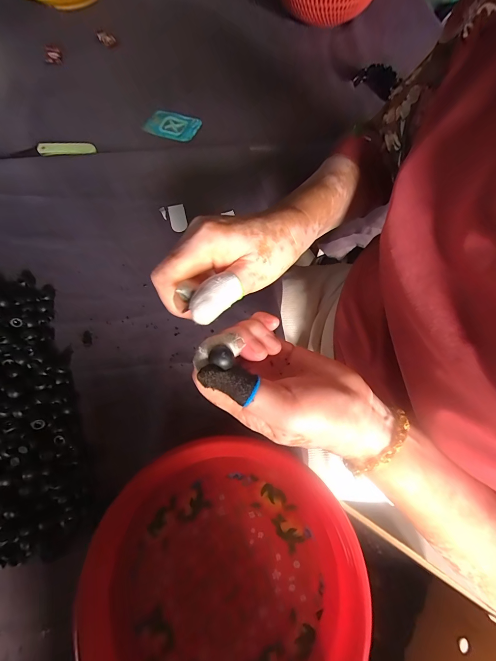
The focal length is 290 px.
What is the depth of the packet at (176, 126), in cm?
52.6
